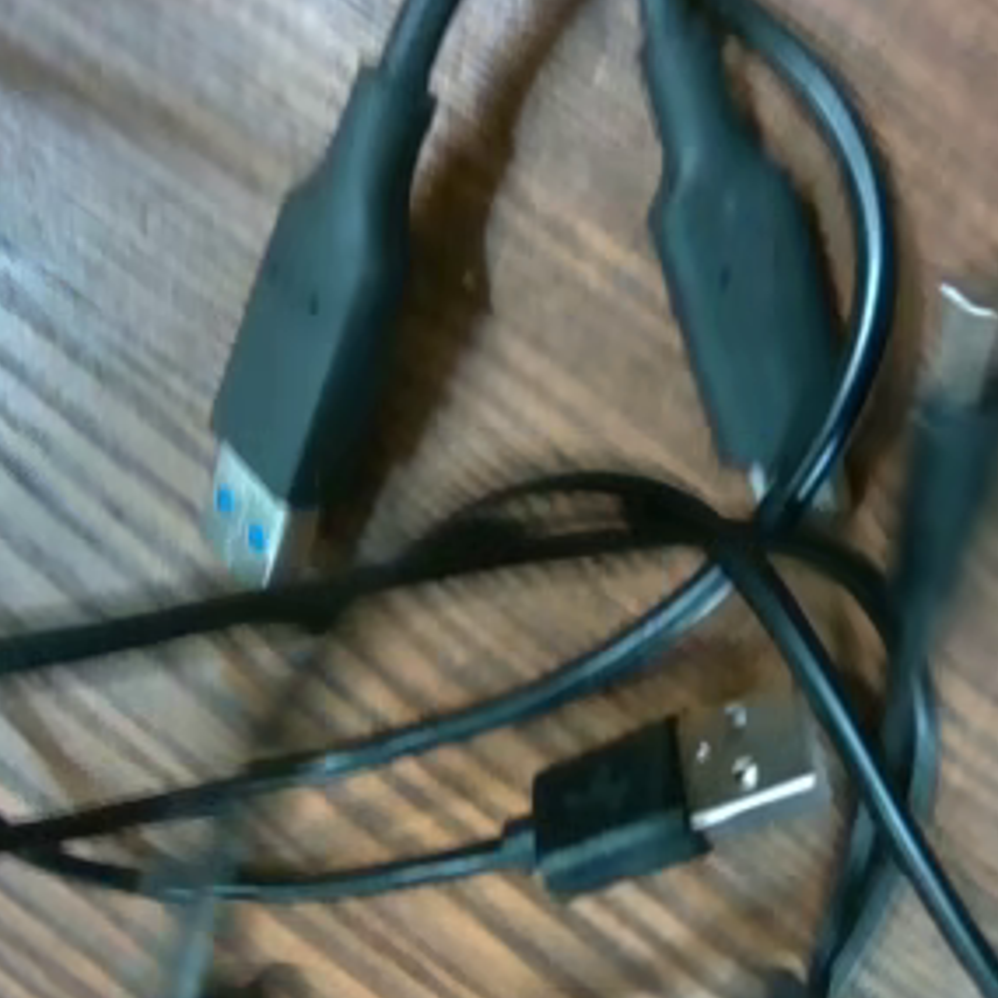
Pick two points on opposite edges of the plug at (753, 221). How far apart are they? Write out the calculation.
Real size ≈ 1.3 cm
Opposite edges: (655, 249), (807, 207)
Size in the image = √((807 − 655)² + (249 − 207)²) = 158 px
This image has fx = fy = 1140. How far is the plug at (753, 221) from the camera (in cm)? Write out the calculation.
Depth = focal length × real size / size in the image = 1140 × 1.3 / 158 = 9.4 cm
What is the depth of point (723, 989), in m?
0.125
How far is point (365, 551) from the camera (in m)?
0.116
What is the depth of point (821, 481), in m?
0.099
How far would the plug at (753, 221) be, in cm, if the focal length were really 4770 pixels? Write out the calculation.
Depth = focal length × real size / size in the image = 4770 × 1.3 / 158 = 39.2 cm
